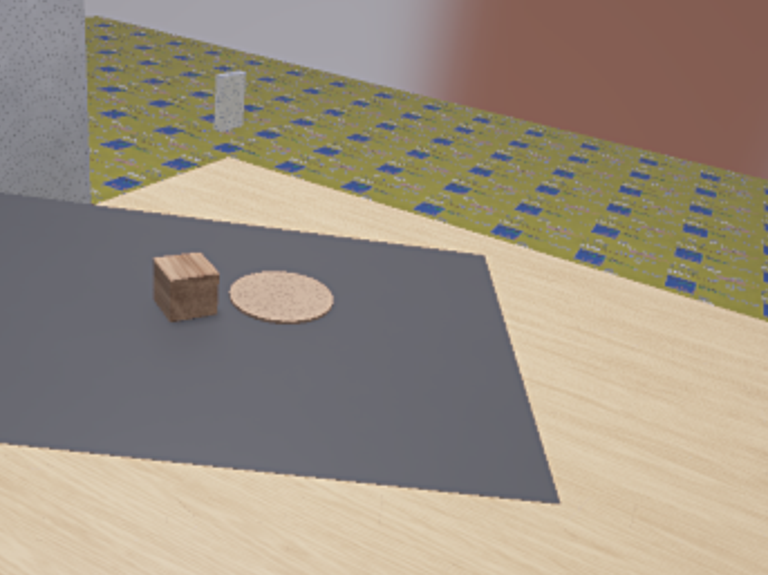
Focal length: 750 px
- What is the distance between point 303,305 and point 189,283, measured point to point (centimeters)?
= 11.5
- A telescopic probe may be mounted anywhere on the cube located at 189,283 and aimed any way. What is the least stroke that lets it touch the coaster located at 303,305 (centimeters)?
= 2.1
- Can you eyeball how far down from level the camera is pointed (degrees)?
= 27
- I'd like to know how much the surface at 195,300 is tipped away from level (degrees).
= 90
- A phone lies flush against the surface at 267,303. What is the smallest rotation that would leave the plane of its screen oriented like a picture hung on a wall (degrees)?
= 90
